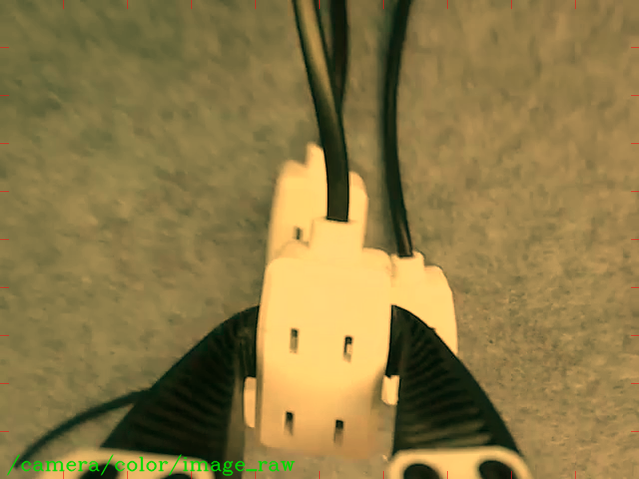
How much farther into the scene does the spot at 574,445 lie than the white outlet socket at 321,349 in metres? 0.107 m
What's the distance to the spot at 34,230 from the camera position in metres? 0.163 m
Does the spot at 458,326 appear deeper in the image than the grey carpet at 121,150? Yes
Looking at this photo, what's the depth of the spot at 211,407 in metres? 0.088 m
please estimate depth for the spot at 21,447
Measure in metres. 0.219 m
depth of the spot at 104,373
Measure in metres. 0.195 m
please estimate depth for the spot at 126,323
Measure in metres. 0.182 m
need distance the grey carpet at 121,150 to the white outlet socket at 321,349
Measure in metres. 0.098 m
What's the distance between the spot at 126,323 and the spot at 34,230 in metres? 0.048 m
